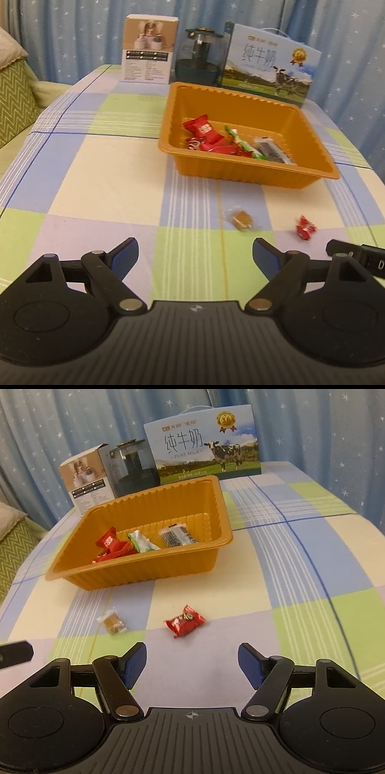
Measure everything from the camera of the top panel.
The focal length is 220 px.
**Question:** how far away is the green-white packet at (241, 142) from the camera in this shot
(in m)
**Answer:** 0.351 metres

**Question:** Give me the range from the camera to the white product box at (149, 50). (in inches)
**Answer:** 18.8 inches

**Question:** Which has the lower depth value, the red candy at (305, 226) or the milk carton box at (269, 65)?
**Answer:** the red candy

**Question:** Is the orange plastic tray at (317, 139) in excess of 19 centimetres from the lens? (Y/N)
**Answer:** Y

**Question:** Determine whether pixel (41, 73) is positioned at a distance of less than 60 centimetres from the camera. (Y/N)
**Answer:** N

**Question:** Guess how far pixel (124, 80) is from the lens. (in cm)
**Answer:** 53.1 centimetres

